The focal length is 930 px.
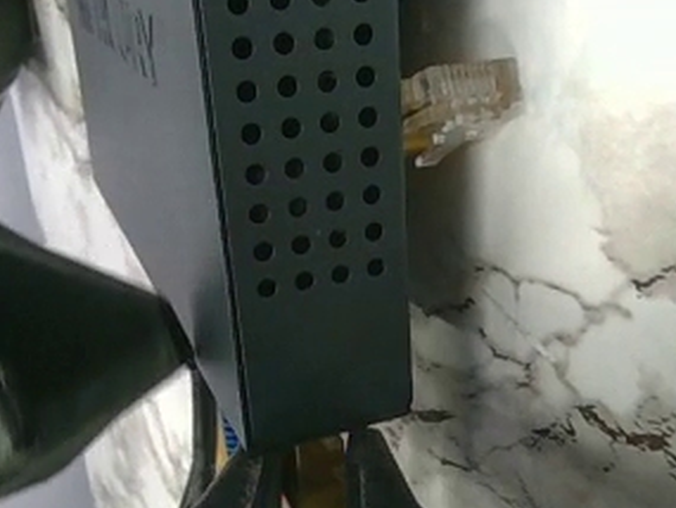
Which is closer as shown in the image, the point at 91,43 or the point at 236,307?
the point at 236,307

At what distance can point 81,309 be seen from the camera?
6.43 inches

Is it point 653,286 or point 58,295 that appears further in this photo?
point 58,295

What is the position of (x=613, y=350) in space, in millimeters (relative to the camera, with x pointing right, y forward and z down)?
(34, 113, 12)

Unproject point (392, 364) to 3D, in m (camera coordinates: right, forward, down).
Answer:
(0.008, 0.127, 0.015)

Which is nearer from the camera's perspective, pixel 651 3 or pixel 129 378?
pixel 651 3

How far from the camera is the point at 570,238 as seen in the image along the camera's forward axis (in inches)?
4.59

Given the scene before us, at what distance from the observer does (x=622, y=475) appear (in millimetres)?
115

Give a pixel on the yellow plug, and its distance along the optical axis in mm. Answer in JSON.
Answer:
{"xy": [314, 506], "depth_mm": 136}

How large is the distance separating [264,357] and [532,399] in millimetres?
39

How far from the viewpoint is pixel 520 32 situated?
11.8 centimetres

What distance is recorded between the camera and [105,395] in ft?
0.534

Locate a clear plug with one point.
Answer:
(461, 103)

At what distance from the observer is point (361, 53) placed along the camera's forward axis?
0.115 metres

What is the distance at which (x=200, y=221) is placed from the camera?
125 mm

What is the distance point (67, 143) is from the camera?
0.455 meters

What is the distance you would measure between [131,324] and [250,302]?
0.047 meters

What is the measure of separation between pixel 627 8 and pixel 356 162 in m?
0.036

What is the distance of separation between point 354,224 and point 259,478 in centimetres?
3.5
